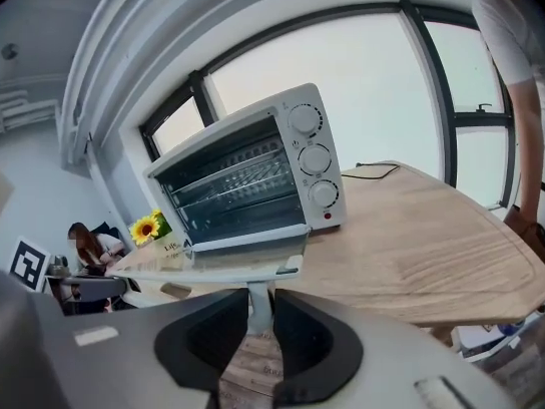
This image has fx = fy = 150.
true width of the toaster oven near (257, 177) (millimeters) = 251
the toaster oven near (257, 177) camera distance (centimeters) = 29.3
